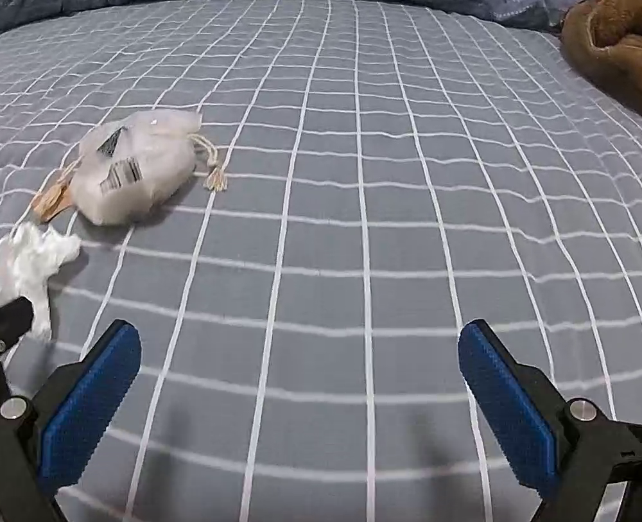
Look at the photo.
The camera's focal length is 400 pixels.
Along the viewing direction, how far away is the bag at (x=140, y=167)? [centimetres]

about 21.3 centimetres

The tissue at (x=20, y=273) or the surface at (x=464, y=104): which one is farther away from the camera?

the surface at (x=464, y=104)

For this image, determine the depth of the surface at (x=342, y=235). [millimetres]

about 241 millimetres

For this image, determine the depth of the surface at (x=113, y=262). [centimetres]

about 22.1 centimetres

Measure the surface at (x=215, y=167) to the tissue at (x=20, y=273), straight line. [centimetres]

about 15.6 centimetres

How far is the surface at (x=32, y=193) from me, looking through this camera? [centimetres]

about 25.1 centimetres

